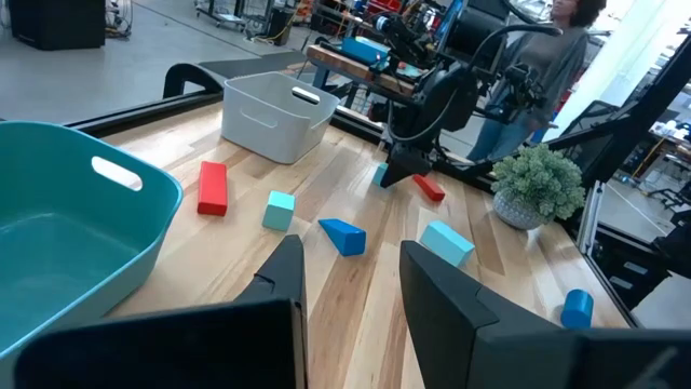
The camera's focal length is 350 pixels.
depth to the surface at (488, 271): 47.3 centimetres
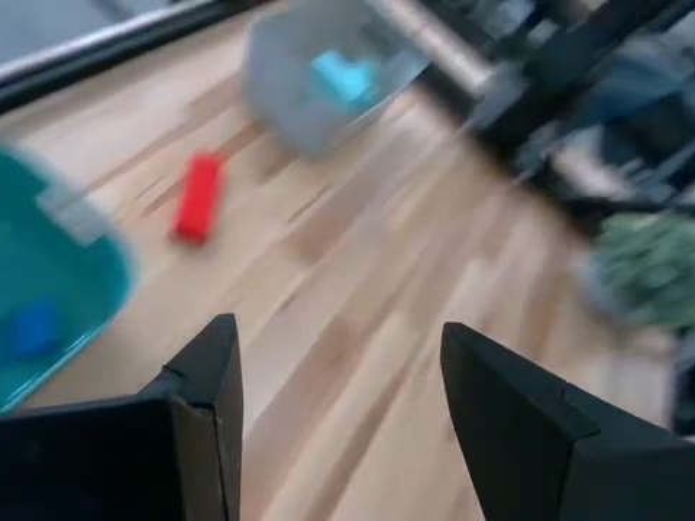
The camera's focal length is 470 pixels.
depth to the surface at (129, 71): 46.1 centimetres
